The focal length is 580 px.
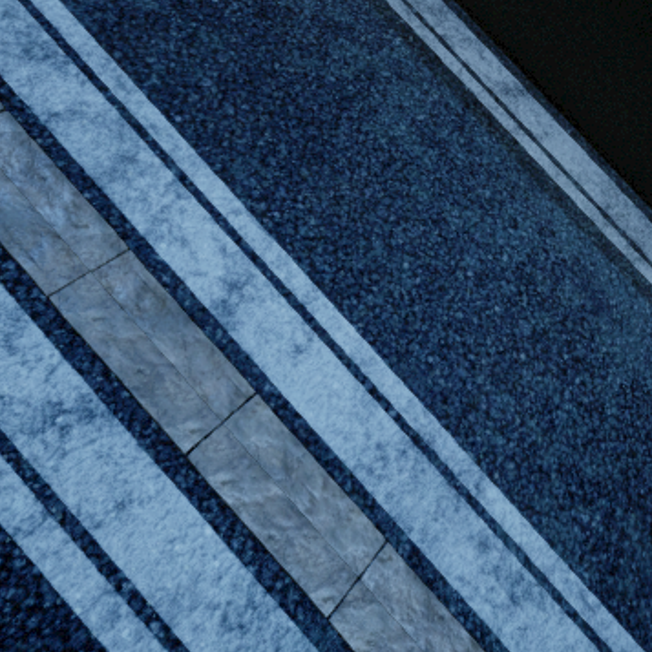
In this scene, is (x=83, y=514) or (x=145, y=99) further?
(x=145, y=99)

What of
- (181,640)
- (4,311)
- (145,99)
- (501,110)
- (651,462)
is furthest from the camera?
(501,110)

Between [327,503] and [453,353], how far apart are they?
1.46m

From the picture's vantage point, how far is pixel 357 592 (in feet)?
12.3

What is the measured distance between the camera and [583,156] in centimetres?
579

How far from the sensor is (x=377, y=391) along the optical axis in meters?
4.21

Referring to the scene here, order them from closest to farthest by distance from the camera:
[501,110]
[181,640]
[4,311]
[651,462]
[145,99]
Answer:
[181,640] → [4,311] → [145,99] → [651,462] → [501,110]

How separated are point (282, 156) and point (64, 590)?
3.09 m

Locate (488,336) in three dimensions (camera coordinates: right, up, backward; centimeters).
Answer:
(133, -7, -466)

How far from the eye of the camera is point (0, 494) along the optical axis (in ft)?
11.2

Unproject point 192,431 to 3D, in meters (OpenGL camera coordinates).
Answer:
(-0.76, -0.60, -3.75)

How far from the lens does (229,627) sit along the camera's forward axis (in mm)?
3523

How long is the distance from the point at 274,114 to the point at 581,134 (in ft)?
11.4

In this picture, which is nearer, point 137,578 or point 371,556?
point 137,578

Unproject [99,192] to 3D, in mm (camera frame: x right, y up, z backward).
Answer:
(-1499, 929, -4082)

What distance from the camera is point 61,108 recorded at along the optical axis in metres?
4.16

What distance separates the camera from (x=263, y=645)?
355 centimetres

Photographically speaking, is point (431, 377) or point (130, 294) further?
point (431, 377)

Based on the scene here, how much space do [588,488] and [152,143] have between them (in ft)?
13.7

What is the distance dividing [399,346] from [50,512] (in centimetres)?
233

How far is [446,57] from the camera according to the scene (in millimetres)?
5607

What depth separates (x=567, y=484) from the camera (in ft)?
14.6

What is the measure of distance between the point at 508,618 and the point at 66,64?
4.89 m
